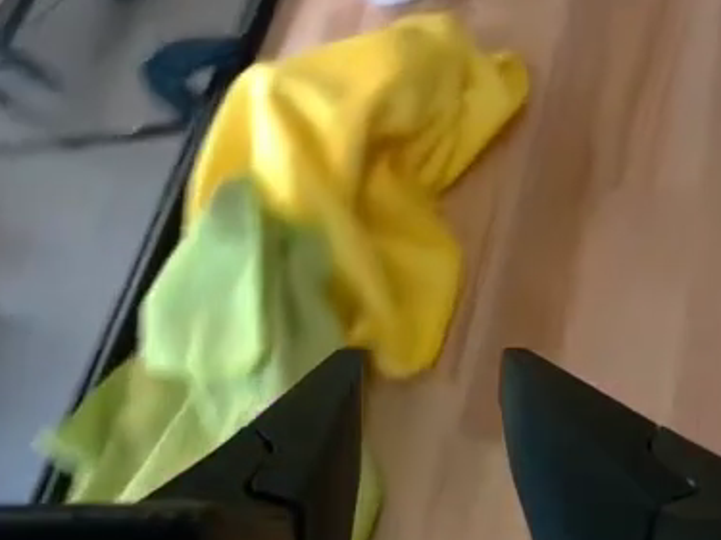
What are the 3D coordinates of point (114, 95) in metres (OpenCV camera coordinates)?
(-1.039, -0.740, 2.662)

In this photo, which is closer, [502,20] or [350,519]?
[350,519]

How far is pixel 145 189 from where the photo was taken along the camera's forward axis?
2212 mm

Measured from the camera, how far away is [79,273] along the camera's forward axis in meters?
2.212

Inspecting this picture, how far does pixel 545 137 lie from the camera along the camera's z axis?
0.301 meters

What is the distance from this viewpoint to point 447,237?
0.984 ft

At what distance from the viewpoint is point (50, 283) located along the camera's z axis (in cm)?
229.6

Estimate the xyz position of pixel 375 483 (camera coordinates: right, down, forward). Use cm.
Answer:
(0.7, 9.2, 26.9)

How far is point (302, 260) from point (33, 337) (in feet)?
7.323

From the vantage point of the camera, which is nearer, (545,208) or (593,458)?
(593,458)

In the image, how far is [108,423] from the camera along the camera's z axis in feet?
1.219

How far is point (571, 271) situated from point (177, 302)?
18.7cm

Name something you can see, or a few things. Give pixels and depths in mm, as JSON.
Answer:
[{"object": "lime towel", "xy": [216, 335], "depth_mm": 290}, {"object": "yellow towel", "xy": [362, 148], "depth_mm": 293}]

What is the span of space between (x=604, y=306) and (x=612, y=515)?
19.7 cm

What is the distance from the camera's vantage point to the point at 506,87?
0.315m

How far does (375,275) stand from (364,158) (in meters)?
0.057

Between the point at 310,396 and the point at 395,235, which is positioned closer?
the point at 310,396

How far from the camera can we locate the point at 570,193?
0.280 metres
